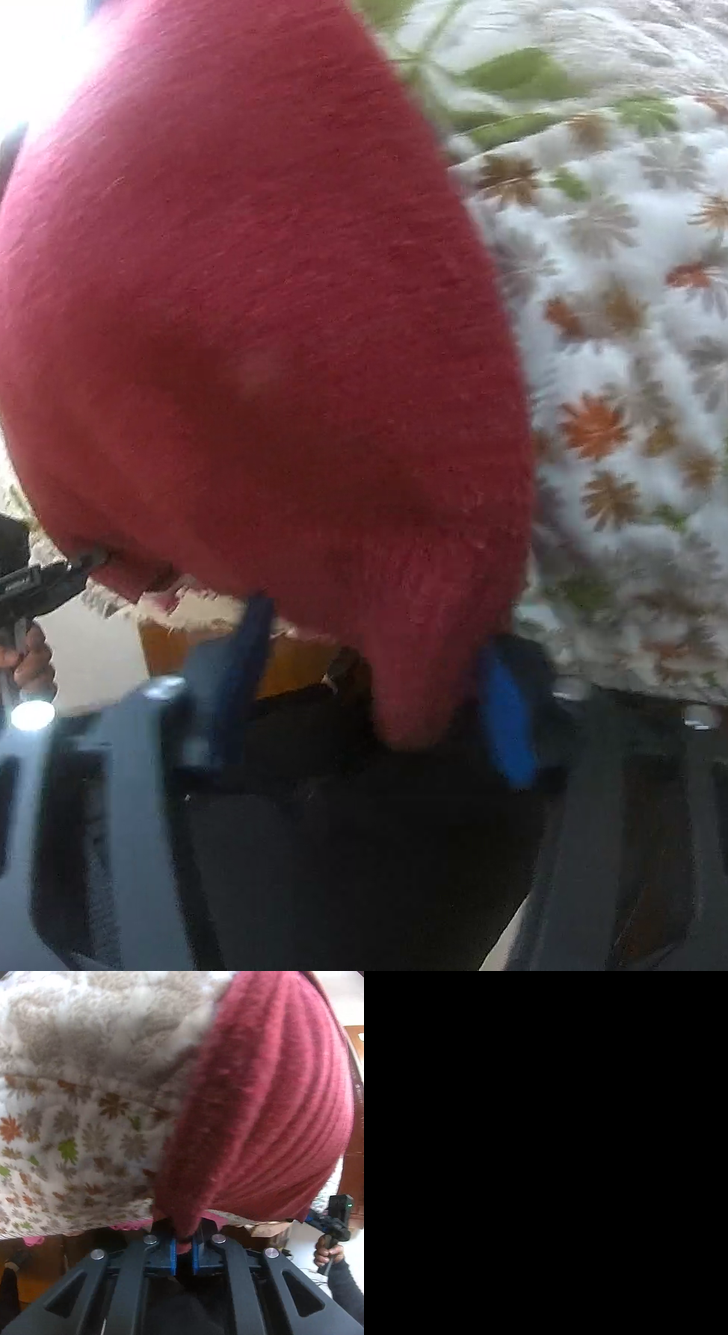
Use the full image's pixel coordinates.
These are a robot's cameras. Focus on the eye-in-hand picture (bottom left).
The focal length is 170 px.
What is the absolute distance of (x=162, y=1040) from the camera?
0.051 meters

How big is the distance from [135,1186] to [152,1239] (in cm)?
3.1

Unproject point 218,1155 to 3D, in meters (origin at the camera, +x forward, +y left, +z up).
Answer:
(0.065, -0.014, -0.001)

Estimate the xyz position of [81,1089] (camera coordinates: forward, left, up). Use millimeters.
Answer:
(56, 39, 25)

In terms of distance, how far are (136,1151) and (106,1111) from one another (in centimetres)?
2.4

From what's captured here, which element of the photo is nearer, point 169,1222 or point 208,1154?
point 208,1154

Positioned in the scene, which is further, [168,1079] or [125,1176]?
[125,1176]

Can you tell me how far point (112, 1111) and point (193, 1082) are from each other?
0.035 m

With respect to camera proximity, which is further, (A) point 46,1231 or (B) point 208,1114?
(A) point 46,1231

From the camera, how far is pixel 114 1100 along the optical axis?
64mm

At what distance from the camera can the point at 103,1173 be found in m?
0.081

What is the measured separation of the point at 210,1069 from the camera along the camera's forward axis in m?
0.058

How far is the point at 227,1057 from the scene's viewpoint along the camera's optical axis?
5.3 cm

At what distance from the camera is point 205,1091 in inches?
2.43

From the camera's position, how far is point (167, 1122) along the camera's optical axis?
0.251 ft

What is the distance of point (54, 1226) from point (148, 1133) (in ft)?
0.345

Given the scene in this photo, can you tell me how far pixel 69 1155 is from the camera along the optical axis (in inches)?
2.70

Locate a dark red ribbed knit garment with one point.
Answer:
[262,1111]
